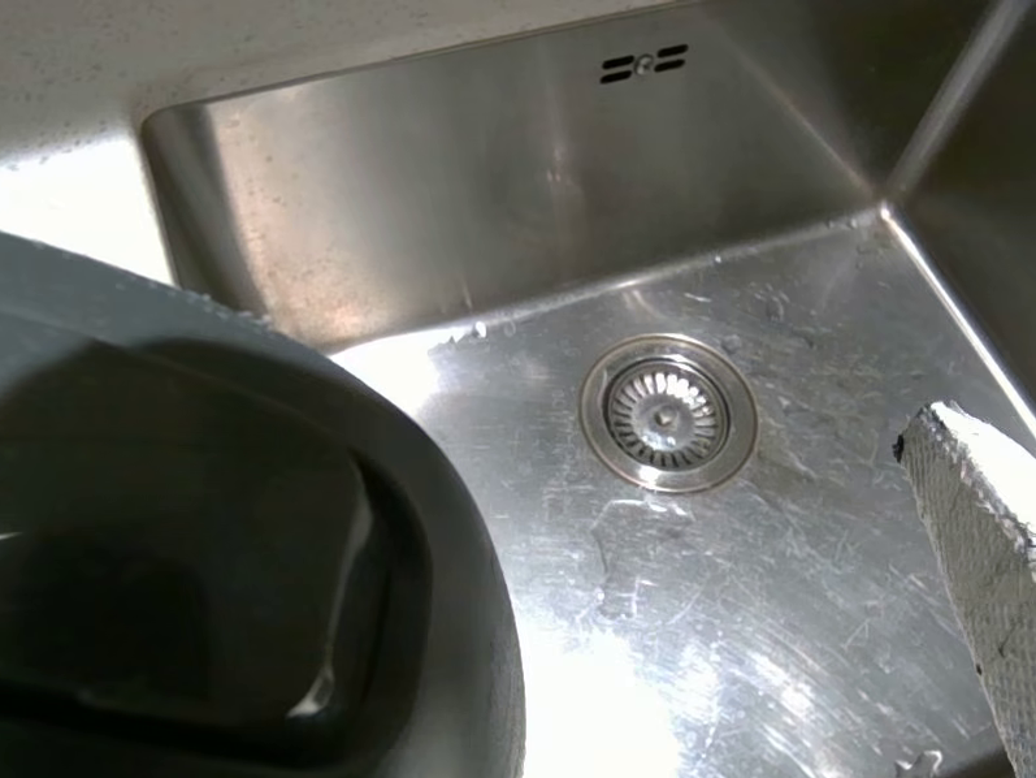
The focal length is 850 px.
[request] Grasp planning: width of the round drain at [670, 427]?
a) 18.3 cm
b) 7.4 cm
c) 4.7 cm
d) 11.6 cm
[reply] d
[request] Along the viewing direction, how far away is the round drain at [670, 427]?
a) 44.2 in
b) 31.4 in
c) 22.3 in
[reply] c
